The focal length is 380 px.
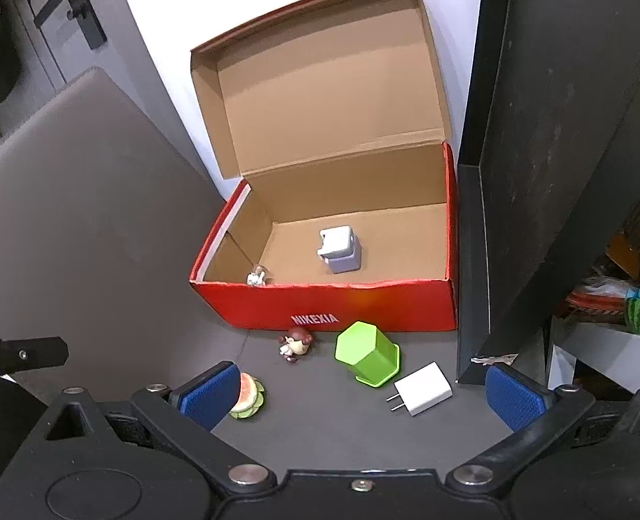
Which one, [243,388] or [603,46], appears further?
[243,388]

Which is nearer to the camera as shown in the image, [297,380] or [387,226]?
[297,380]

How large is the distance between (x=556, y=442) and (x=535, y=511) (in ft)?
0.085

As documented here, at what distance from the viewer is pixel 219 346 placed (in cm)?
47.1

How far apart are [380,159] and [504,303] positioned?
236 millimetres

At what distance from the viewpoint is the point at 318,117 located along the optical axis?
1.519 ft

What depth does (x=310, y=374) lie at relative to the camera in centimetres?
41.0

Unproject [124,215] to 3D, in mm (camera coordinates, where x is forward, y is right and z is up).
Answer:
(427, -243, 57)

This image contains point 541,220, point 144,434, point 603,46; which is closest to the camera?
point 144,434

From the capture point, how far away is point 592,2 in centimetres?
14.7

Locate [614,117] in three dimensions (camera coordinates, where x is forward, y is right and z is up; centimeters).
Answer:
(14.4, 14.9, 7.7)

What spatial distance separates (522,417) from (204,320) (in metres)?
0.448

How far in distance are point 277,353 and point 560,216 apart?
343mm

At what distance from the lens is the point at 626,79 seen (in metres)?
0.127

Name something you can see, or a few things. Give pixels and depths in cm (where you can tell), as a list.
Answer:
- tiny pale figurine (257, 276)
- dark grey mat (310, 426): 36.4 cm

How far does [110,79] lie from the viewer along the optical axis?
16.45 inches

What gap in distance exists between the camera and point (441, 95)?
37.6 centimetres

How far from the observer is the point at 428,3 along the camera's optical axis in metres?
0.358
